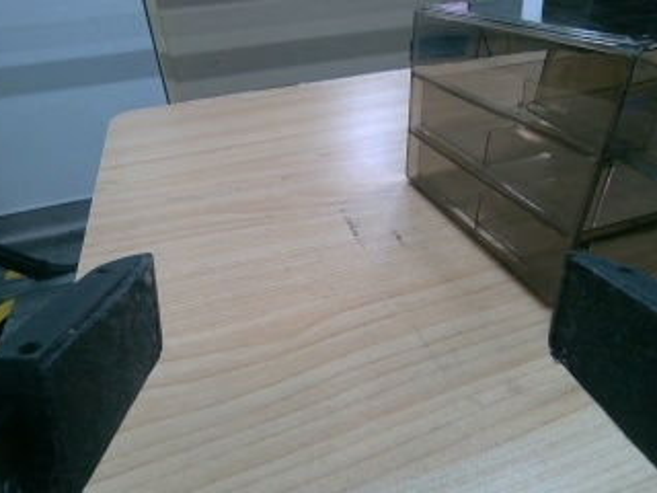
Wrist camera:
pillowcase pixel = not in view
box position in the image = (528, 132)
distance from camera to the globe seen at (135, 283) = not in this picture
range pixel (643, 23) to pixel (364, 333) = 15cm
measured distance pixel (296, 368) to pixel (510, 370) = 8cm
